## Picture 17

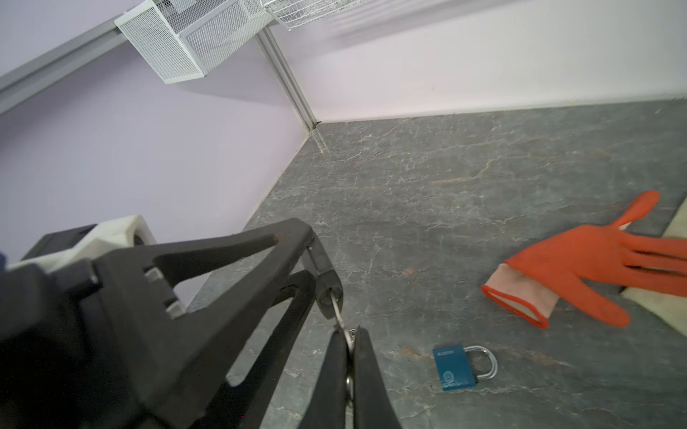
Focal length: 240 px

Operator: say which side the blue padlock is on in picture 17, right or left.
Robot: Right.
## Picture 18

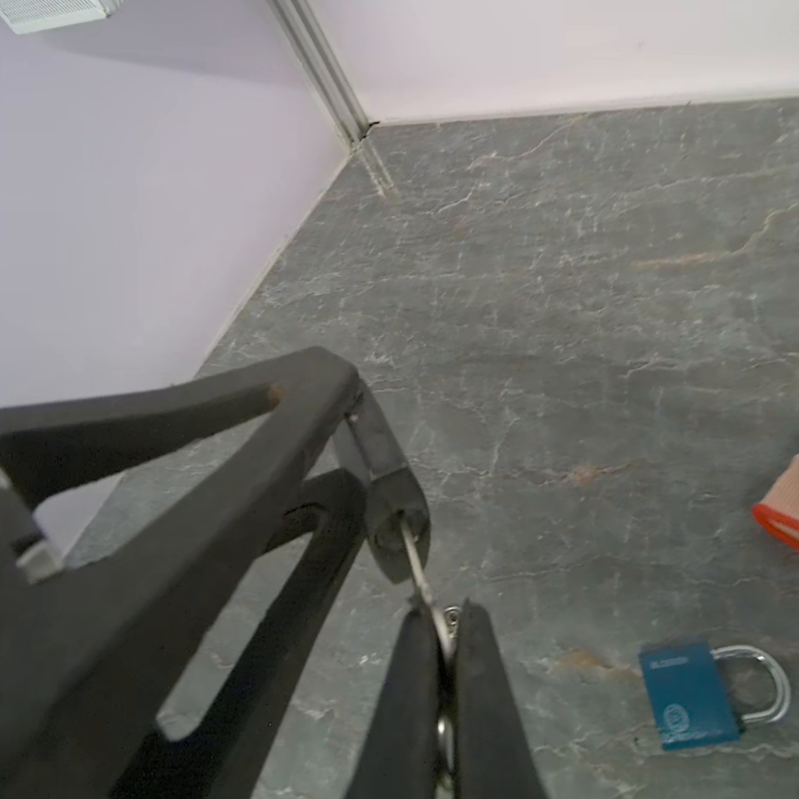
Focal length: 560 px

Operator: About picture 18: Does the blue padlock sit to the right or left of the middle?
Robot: Right.
